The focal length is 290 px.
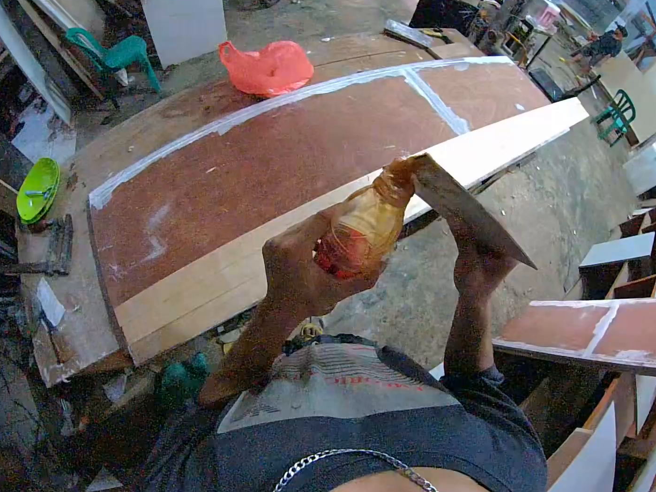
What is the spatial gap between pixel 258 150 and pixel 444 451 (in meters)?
0.719

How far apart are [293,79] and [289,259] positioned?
70.6 cm

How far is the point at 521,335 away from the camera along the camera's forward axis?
129.5 cm

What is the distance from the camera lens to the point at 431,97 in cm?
82.9

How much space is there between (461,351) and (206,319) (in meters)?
0.491

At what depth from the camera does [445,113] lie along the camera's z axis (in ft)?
2.663

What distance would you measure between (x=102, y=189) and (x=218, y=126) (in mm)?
378

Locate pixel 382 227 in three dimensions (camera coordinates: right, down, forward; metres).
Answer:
(0.046, -0.015, 0.239)

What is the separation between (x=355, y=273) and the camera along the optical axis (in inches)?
11.02

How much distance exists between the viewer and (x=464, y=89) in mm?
868

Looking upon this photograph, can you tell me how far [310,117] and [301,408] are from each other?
71.9 cm

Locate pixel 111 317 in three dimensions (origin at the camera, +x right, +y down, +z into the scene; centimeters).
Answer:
(-52.7, 16.9, 54.2)

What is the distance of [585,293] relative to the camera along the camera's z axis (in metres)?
1.628

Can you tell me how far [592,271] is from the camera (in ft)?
5.478

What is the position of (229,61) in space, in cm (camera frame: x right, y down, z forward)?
(-25.9, -49.7, 62.4)

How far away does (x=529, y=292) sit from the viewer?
1.615 meters

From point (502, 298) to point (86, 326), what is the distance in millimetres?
1960

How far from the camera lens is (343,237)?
274 mm
